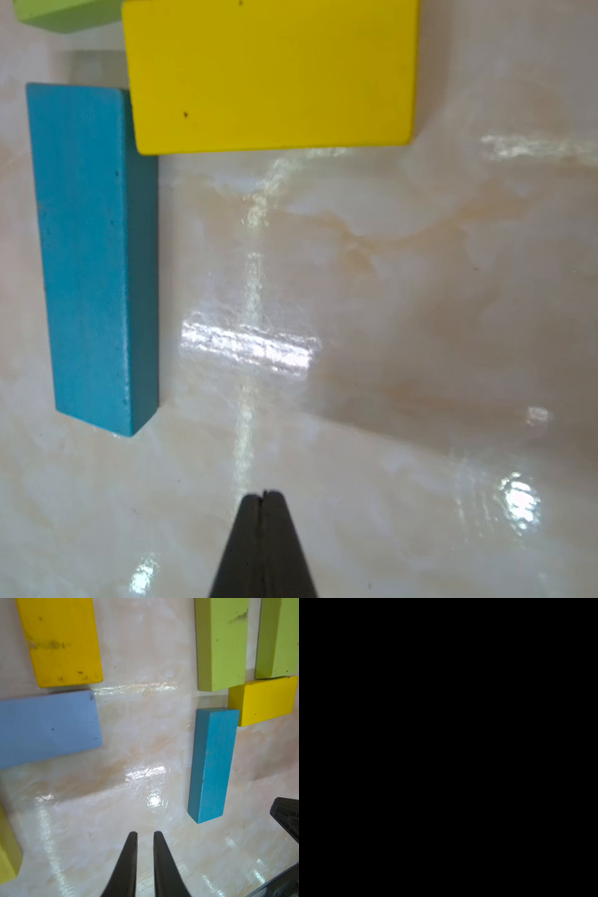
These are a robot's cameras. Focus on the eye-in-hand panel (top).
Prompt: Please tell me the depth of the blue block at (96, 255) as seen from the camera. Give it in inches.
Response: That's 4.4in.

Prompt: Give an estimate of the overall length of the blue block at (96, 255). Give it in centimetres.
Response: around 9.0cm

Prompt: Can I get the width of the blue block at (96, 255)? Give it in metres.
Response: Around 0.033m across.

